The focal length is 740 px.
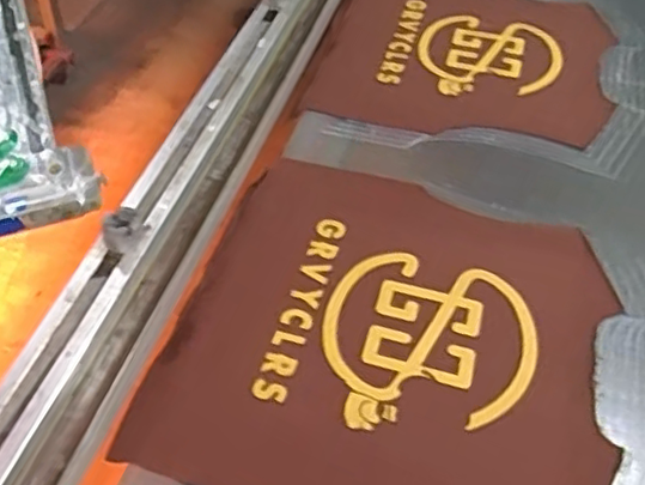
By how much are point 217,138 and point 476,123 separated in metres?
0.304

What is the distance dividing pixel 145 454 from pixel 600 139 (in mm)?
601

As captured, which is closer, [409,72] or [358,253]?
[358,253]

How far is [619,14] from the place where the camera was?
1016mm

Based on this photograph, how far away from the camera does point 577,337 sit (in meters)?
0.659

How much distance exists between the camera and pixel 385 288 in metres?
0.697

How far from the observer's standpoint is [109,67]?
213.1 centimetres

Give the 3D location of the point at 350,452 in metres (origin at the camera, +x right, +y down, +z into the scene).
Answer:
(0.021, 0.162, 0.579)

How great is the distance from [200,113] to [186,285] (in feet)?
0.838

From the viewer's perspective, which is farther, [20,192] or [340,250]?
[340,250]

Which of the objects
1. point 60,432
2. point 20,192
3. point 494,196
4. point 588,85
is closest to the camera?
point 20,192

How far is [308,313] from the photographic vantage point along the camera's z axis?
67.0 centimetres

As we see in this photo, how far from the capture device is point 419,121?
87.7cm

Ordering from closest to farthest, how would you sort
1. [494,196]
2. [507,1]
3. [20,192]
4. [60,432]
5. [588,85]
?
[20,192] < [60,432] < [494,196] < [588,85] < [507,1]

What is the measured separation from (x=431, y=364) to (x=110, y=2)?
2046 mm

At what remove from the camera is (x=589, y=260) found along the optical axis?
2.349 feet

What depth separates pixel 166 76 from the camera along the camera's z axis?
206.9 centimetres

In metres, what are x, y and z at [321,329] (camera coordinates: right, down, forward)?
(-0.002, 0.078, 0.660)

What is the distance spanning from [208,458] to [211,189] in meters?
0.309

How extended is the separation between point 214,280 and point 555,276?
0.321 metres

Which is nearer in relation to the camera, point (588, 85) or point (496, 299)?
point (496, 299)

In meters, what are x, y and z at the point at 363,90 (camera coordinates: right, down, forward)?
(0.050, -0.190, 0.922)

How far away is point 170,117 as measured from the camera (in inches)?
78.46
